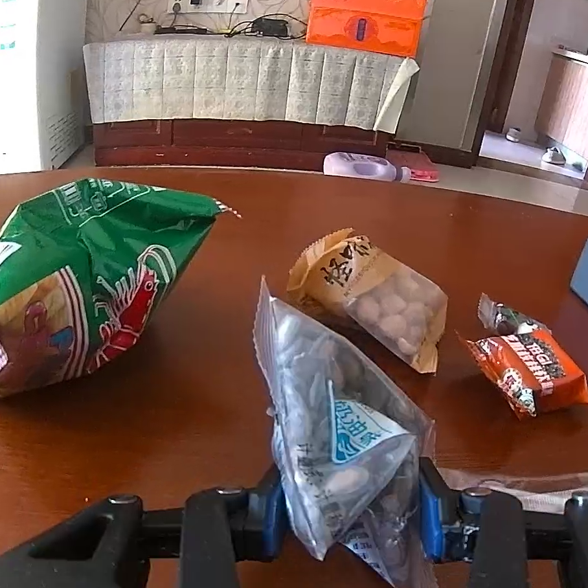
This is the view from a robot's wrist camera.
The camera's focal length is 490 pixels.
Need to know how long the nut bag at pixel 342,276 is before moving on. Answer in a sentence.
Physically, the nut bag at pixel 342,276 is about 76 mm in length.
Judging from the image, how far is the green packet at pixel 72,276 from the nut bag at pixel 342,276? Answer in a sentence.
Measured point to point, the green packet at pixel 72,276 and the nut bag at pixel 342,276 are 120 mm apart.
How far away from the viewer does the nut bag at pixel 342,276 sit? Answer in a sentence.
The distance between the lens and the nut bag at pixel 342,276 is 219 mm.
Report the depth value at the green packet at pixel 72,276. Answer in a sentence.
The depth of the green packet at pixel 72,276 is 135 mm.
